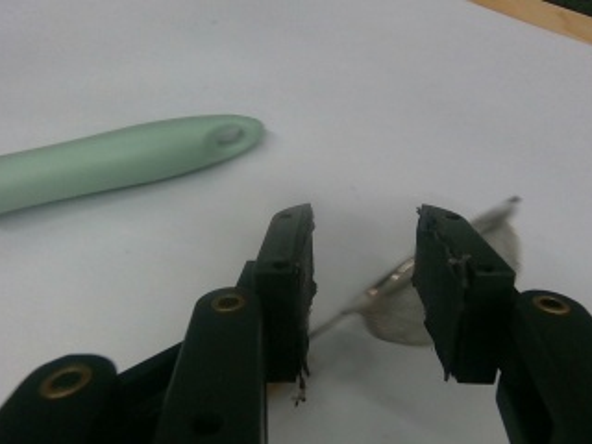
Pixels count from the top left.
### What depth would a depth sensor at the camera report for point (8, 128)?
200 mm

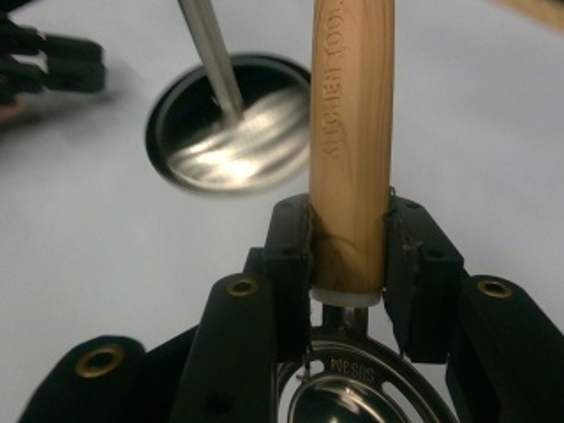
### What depth would a depth sensor at the camera report for point (254, 282)?
73 mm

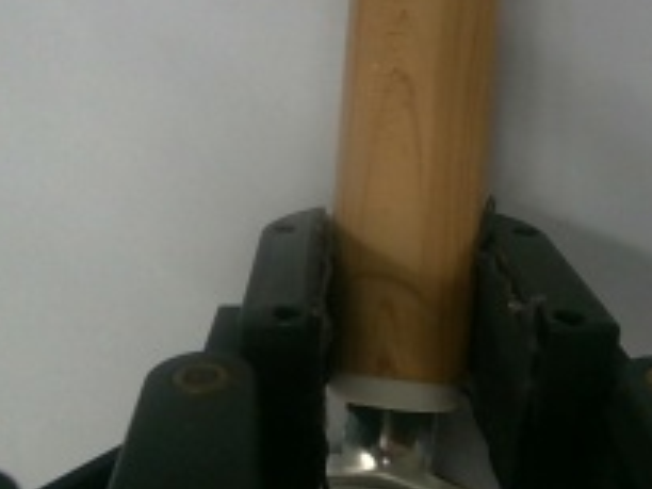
### What depth would a depth sensor at the camera report for point (637, 286)?
107 mm

